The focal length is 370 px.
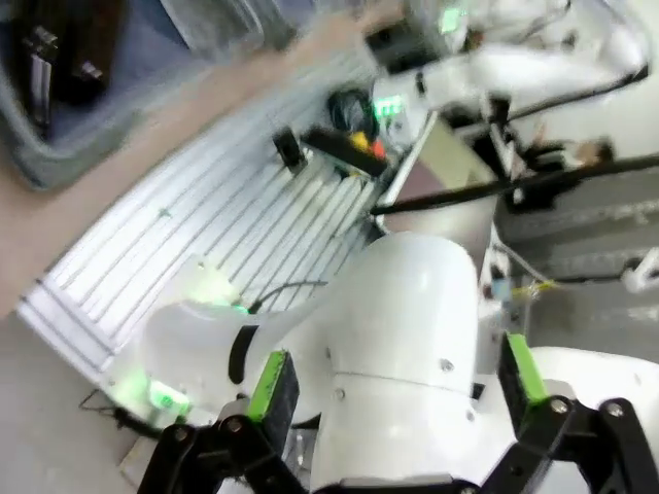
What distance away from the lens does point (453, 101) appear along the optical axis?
2.752 ft

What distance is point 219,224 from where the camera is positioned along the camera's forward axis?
1.873 feet

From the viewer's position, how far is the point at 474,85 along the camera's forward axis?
763 millimetres

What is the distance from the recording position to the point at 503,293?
1128mm

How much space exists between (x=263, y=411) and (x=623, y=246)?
3.277 m

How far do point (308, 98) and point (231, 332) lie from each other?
577 millimetres

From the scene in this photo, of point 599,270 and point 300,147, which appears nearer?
point 300,147

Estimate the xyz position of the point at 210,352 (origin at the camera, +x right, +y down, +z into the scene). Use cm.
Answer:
(-12.7, 10.6, 37.4)

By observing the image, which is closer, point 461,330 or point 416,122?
point 461,330

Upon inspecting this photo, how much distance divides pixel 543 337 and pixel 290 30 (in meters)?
2.967

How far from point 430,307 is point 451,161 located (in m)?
0.950

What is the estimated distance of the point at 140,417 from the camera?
41.6cm

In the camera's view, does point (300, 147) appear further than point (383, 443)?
Yes

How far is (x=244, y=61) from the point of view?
1.492 feet

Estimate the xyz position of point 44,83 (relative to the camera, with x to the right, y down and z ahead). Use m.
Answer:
(-0.238, -0.141, 0.222)

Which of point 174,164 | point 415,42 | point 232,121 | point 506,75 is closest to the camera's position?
point 174,164

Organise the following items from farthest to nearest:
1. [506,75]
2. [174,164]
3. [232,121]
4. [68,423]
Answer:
[68,423] > [506,75] > [232,121] > [174,164]

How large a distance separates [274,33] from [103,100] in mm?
247

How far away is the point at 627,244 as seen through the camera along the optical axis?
232.4cm

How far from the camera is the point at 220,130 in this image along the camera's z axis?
0.588m

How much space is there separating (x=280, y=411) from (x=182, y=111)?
1.214 feet

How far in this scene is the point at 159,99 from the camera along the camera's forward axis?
0.277m

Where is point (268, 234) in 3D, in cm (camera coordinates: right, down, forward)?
(-10.7, -3.3, 64.4)
